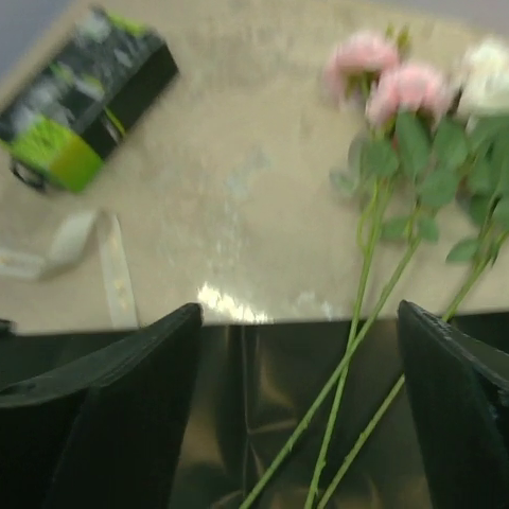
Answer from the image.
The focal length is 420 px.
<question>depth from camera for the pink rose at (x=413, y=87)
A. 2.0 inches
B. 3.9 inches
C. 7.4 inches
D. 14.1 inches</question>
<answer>D</answer>
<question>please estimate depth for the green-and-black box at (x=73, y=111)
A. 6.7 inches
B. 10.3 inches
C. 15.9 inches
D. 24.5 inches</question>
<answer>C</answer>
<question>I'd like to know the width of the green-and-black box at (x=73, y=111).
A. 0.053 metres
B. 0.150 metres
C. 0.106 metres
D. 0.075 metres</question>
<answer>C</answer>
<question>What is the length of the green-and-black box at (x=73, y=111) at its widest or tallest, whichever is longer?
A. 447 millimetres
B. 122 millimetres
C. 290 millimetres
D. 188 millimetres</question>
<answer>D</answer>
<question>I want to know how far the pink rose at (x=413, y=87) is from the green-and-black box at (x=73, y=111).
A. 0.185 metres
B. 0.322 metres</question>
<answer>B</answer>
